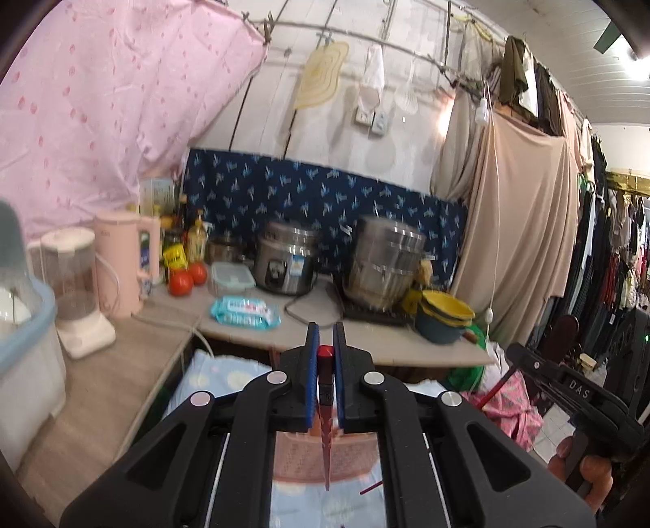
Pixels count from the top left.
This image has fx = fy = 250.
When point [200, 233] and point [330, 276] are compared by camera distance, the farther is point [330, 276].
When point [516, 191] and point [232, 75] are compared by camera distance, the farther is point [516, 191].
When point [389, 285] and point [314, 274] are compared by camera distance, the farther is point [314, 274].
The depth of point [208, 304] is 71.1 cm.
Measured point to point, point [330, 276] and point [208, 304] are 68.7 cm apart.
